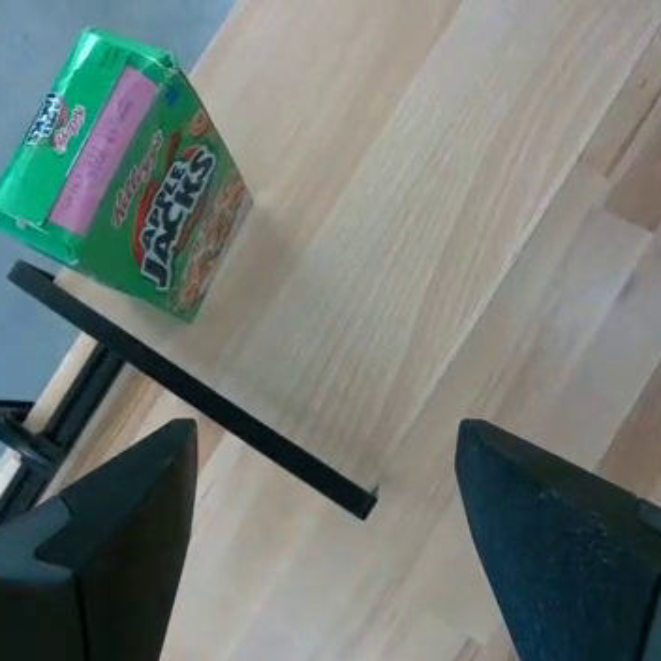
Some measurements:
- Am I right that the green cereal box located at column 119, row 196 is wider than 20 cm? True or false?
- False
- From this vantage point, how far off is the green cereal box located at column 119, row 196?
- About 20.1 cm.
